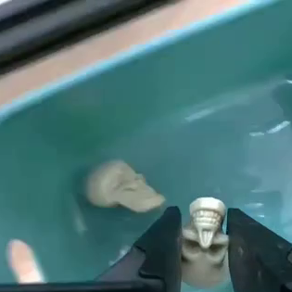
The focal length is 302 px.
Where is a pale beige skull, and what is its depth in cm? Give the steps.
Position in the image: (118, 185)
Edge pixels: (86, 180), (155, 190)
Size in pixels = sqrt((155 - 86)**2 + (190 - 180)**2) = 70 px
Actual size ~ 2.9 cm
Depth = focal length * actual size / size in pixels = 302 * 2.9 / 70 = 12.5 cm
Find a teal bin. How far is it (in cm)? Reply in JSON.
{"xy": [45, 139], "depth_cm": 10.6}
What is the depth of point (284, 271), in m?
0.06
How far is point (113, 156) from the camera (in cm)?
13.9
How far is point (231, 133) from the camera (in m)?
0.14
